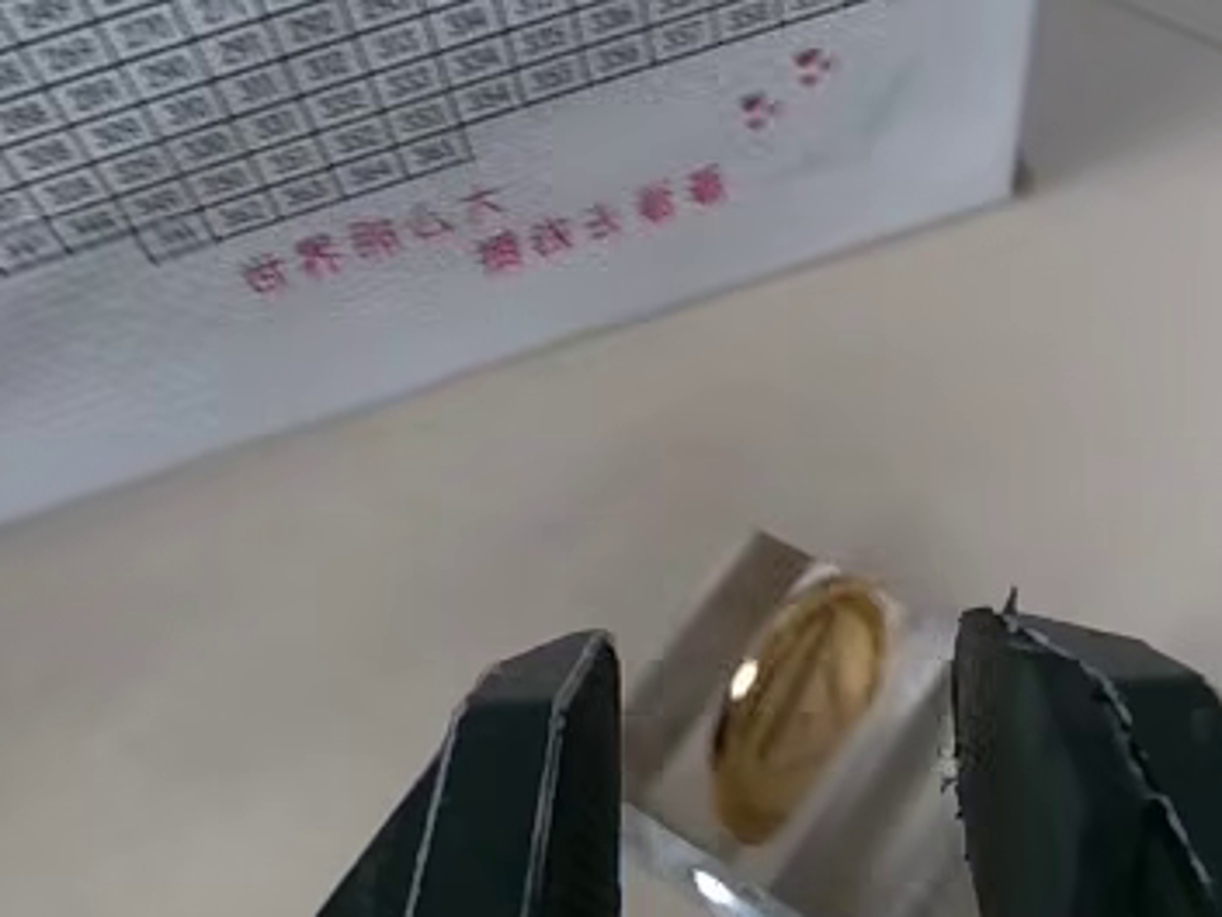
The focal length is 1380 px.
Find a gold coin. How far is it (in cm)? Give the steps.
Position in the image: (803, 703)
Edges: (715, 812), (874, 589)
Size in pixels = sqrt((874 - 715)**2 + (812 - 589)**2) = 274 px
Real size ~ 2.5 cm
Depth = focal length * real size / size in pixels = 1380 * 2.5 / 274 = 12.6 cm
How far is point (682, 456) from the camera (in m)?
0.149
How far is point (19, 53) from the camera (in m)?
0.116
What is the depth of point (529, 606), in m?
0.142
